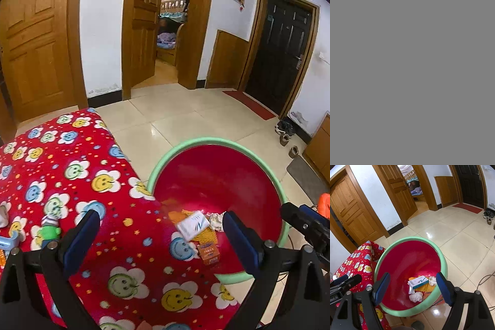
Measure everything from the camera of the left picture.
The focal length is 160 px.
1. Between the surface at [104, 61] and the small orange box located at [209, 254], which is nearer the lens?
The small orange box located at [209, 254].
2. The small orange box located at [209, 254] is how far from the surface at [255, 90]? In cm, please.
Around 256.2 centimeters.
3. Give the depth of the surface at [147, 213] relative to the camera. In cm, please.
Around 16.5 centimeters.
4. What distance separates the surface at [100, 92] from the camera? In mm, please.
Around 1259 millimeters.
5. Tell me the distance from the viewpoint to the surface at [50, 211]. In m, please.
Around 0.146 meters.
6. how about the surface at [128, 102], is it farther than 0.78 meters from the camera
Yes.
